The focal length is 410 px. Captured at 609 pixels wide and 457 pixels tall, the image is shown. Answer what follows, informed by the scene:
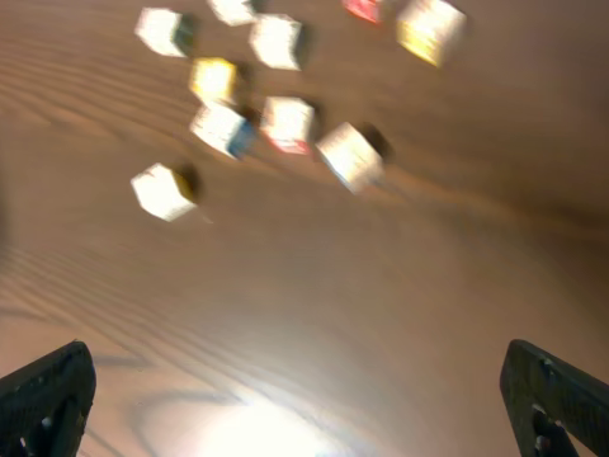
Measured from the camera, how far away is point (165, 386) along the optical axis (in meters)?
0.325

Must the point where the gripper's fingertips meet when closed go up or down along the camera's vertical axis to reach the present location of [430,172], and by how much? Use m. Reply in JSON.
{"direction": "up", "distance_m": 0.078}

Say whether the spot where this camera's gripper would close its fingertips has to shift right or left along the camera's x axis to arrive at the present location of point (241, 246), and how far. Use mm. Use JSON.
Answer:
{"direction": "left", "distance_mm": 49}

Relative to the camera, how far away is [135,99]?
0.401 meters

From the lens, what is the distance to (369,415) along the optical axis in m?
0.288

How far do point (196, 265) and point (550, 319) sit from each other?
26.4 centimetres

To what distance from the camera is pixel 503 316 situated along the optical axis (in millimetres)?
283

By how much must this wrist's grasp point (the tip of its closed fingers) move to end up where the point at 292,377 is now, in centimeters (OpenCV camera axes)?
(-0.6, 7.6, 21.0)

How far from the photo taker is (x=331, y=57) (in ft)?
1.186

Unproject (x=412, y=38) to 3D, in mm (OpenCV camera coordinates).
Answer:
(87, -153, 332)

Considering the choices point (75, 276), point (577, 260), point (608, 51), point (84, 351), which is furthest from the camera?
point (75, 276)

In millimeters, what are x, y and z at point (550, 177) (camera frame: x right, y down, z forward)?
(175, -37, 298)

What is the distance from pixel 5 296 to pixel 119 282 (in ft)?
0.416

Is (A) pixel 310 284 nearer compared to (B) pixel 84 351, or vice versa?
(B) pixel 84 351

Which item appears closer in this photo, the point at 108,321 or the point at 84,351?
the point at 84,351

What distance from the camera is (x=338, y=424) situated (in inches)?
11.45

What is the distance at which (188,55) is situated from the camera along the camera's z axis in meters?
0.398

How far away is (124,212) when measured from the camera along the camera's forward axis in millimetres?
372

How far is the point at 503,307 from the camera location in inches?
11.21

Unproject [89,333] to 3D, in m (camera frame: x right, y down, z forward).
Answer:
(-0.188, 0.091, 0.352)

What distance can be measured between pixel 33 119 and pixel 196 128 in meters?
0.198

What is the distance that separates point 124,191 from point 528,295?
34.3 centimetres

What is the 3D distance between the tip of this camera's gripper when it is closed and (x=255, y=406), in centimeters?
23.5

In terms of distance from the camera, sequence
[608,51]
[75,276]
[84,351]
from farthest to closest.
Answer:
[75,276] > [608,51] > [84,351]

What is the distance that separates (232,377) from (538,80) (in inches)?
12.82

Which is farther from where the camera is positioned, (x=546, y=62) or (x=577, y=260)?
(x=546, y=62)

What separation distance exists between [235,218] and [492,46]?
0.821 ft
